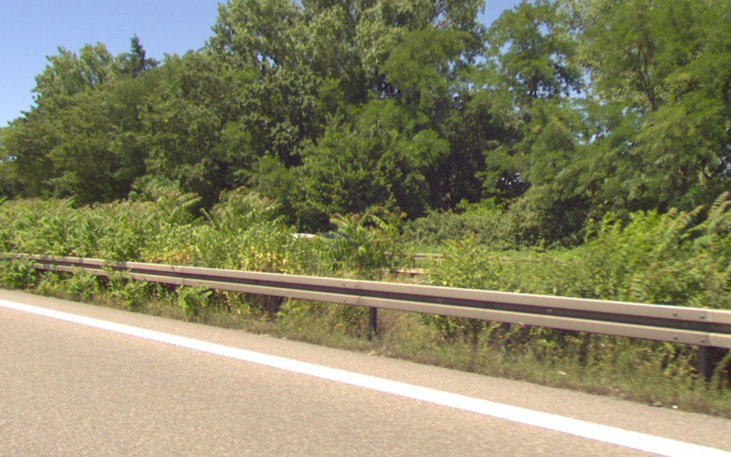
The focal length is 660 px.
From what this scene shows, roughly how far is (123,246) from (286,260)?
13.2 ft

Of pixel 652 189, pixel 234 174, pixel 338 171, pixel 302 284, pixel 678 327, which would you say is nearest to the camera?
pixel 678 327

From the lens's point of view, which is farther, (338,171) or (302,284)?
(338,171)

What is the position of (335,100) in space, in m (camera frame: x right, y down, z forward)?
(-2.30, -9.70, 51.67)

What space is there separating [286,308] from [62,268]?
16.9 feet

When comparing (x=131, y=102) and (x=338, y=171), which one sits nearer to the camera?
(x=338, y=171)

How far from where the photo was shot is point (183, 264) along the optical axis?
11.0 m

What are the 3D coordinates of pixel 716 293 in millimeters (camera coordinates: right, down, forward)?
(3032, 548, 5641)

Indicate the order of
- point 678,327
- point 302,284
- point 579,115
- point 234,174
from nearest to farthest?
point 678,327, point 302,284, point 579,115, point 234,174

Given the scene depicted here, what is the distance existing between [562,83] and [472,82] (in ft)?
19.8

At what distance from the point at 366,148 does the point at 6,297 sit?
30.2 metres

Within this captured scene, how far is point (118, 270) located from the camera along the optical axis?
12.4 meters

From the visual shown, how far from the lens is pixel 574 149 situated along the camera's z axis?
3308 centimetres

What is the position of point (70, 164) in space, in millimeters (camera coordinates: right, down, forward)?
(-29211, -6255, 67077)

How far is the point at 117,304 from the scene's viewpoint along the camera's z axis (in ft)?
39.4

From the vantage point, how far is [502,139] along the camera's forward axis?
50.4 meters

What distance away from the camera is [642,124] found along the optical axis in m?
30.7

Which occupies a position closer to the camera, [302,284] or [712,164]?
[302,284]

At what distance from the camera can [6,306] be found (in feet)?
40.2

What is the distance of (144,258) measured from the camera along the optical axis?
11.9 metres

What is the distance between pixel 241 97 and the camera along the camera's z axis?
53.5 m

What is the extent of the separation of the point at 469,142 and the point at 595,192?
15.8m

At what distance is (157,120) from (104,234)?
4206cm
